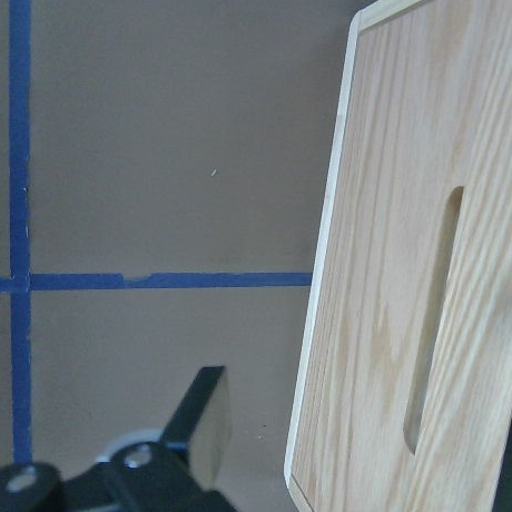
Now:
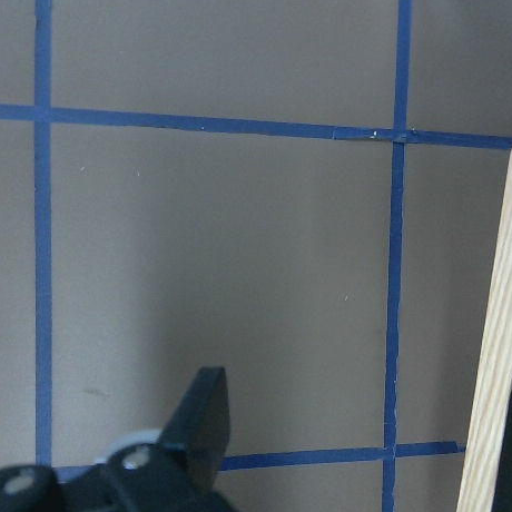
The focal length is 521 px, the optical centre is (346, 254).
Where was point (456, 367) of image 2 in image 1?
[121, 178]
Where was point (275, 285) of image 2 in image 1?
out of view
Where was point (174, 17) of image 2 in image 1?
out of view
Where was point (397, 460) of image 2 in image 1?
[34, 293]
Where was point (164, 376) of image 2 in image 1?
out of view
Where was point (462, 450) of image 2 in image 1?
[131, 285]
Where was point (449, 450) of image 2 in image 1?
[111, 284]
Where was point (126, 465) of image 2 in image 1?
on the gripper
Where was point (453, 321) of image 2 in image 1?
[115, 114]
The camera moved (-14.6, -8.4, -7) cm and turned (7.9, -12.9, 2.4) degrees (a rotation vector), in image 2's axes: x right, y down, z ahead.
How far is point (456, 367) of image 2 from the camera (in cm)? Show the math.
Same point in image 1: (121, 178)
Lens distortion: small
Corrected for the turn = (121, 178) rotated by (-7.9, 12.9, -2.4) degrees = (250, 260)
Shift in x = 250 - 456 = -206 px
Pixels from centre = 250 - 346 = -96 px
Depth = (focal length * move right - pixels from centre * move ahead) / shift = (521 * (-14.6) - (-96) * (-7)) / (-206) = (-7606.6 - 672) / (-206) = -8278.6 / (-206) = 40.2 cm
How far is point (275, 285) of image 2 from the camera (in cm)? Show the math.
Same point in image 1: out of view, so can't triangulate
Depth: about 37.2 cm
